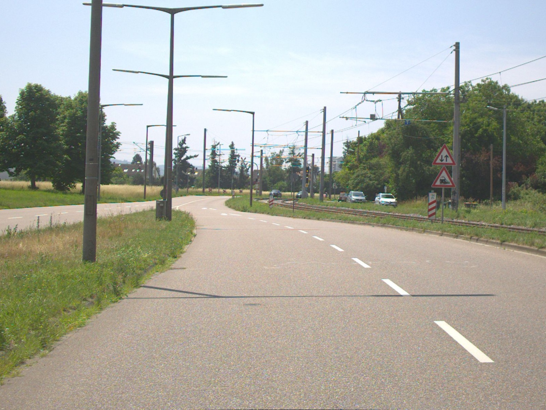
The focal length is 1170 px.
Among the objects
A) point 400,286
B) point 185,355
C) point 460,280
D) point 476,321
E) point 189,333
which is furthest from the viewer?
point 460,280

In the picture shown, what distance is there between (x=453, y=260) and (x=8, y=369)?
15.1 meters

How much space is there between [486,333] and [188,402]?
4549mm

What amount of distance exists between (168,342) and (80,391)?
2.73m

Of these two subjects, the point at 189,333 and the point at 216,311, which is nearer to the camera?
the point at 189,333

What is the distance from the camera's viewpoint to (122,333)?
1184cm

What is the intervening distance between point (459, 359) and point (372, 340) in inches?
51.7

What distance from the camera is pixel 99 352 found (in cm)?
1049

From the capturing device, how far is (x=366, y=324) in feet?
41.3

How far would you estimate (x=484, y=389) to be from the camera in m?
8.69

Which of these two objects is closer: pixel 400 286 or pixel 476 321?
pixel 476 321

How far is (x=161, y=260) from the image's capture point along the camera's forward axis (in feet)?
72.4

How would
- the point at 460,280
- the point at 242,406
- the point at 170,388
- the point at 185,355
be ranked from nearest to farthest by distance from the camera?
the point at 242,406
the point at 170,388
the point at 185,355
the point at 460,280

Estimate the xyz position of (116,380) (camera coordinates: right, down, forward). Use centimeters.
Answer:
(-121, 134, 905)

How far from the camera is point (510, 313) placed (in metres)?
13.6

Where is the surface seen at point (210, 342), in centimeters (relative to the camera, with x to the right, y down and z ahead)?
(-60, 131, 1126)

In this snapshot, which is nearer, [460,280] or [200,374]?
[200,374]

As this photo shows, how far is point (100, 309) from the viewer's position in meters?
13.5

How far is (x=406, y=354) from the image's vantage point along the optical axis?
10.4 m

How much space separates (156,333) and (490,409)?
15.8 ft

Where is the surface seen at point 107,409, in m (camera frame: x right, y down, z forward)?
(-1.12, 1.37, 7.90)

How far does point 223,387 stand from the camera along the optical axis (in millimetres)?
8719

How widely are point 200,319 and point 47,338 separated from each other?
2.64m
